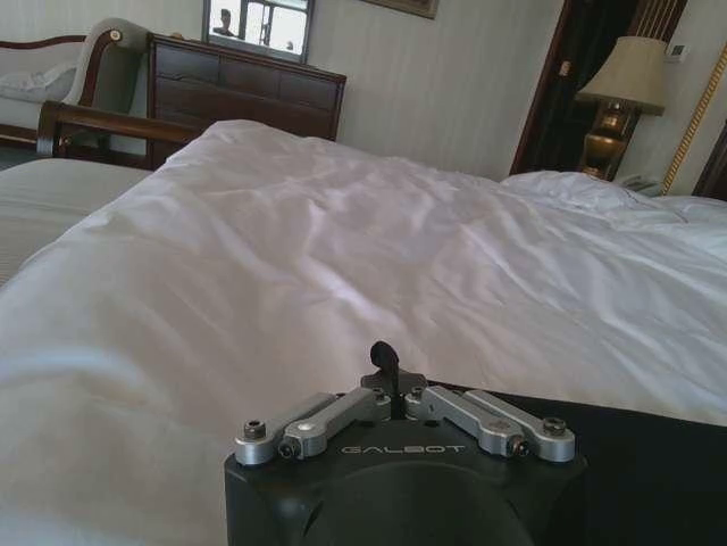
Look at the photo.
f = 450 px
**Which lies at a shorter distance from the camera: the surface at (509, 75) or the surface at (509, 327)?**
The surface at (509, 327).

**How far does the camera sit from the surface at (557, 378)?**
That's 33.7 centimeters.

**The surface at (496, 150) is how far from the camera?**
Roughly 368.2 centimeters from the viewpoint.

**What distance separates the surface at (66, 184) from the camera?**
109.5 centimeters, roughly.

